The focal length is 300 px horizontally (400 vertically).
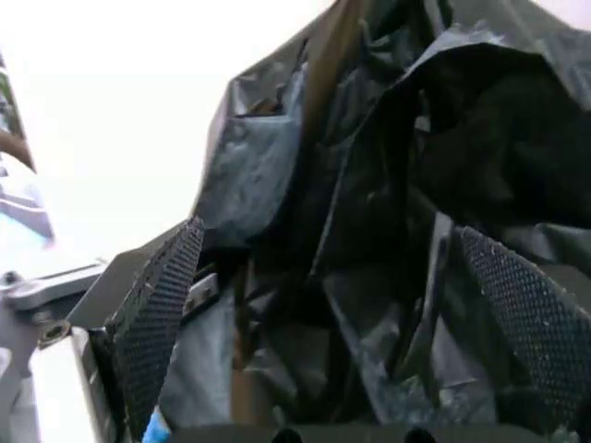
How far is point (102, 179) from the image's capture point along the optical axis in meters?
0.40

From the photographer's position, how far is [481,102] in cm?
21.8

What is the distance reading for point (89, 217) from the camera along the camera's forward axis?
1.395 feet

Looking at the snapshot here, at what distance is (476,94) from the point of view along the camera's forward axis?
21.8cm

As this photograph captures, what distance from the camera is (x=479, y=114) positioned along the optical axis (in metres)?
0.22

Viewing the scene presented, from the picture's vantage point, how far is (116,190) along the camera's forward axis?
404 millimetres

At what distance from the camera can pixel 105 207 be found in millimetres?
414
